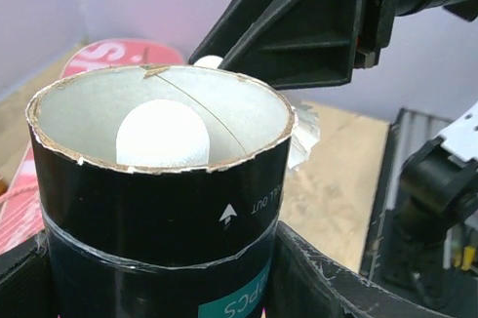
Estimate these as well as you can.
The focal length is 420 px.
Question: I want to know the distance between the gripper fingertips and the black shuttlecock tube located at (160, 231). I need it in m. Leave out the unit.
Answer: 0.061

